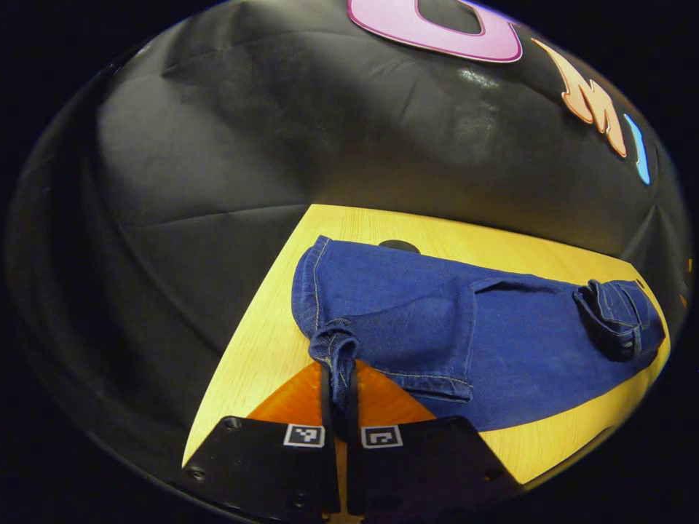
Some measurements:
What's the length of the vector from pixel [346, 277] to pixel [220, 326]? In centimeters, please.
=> about 39.3 cm
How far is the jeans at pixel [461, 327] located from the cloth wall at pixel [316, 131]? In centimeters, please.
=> about 33.4 cm
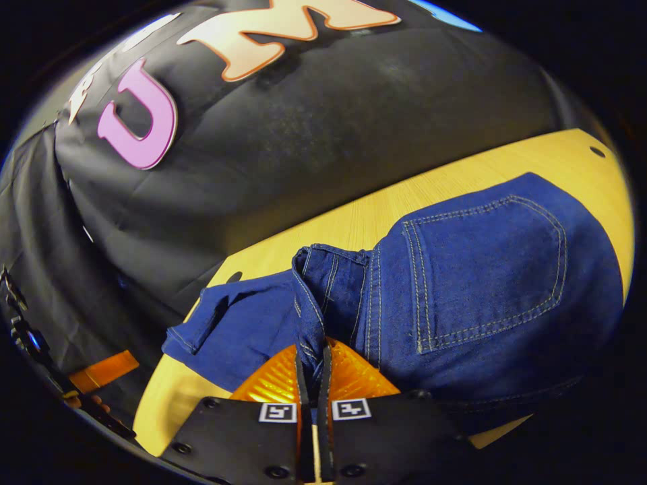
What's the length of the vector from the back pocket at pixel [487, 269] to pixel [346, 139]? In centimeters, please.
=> about 32.7 cm
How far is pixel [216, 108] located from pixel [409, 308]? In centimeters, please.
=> about 45.8 cm
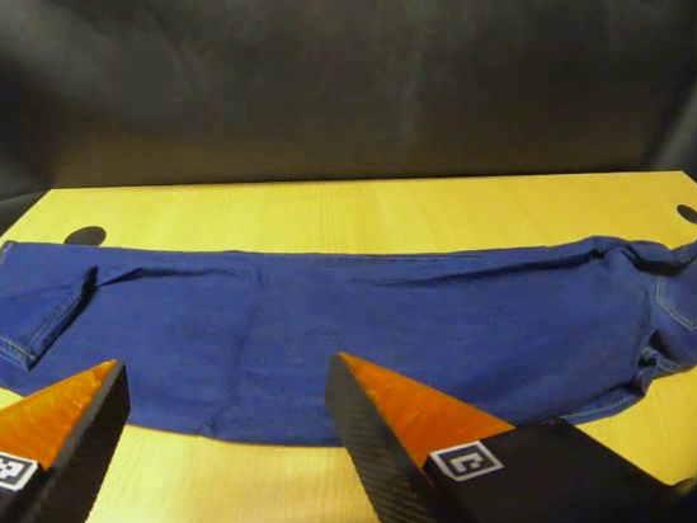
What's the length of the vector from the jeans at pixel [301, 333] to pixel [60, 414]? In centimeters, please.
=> about 23.5 cm
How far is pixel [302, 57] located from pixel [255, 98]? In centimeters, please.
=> about 7.8 cm
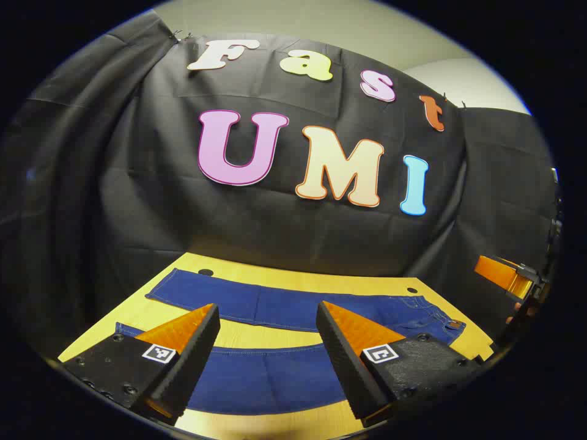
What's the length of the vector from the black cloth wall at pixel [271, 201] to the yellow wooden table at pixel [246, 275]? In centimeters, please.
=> about 29.9 cm
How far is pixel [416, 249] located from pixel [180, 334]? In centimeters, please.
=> about 91.6 cm
